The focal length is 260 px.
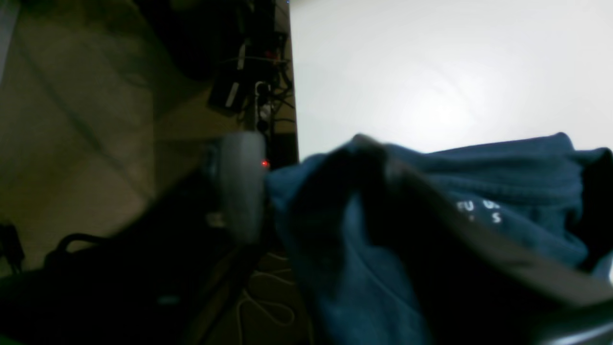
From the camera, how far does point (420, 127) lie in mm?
176

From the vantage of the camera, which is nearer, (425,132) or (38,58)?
(425,132)

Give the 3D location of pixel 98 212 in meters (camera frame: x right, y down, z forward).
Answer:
(-0.710, 0.133, 0.886)

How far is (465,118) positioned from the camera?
0.176m

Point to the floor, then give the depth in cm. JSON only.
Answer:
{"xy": [86, 120], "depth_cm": 91.2}

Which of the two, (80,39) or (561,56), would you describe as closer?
(561,56)

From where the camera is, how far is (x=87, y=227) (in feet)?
2.890

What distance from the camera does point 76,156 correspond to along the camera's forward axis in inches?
35.48

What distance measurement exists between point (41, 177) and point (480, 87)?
1261 mm

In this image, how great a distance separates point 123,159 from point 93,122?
0.562 ft

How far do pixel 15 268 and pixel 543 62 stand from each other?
1.416 meters

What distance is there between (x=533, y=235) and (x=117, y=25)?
1.277 metres

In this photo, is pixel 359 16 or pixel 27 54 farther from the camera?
pixel 27 54

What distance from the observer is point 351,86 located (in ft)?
0.583

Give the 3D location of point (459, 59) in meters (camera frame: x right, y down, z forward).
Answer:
(0.105, -0.078, 0.179)

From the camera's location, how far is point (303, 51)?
18.0 cm

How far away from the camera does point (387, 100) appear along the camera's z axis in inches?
6.98

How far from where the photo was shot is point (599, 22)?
184mm
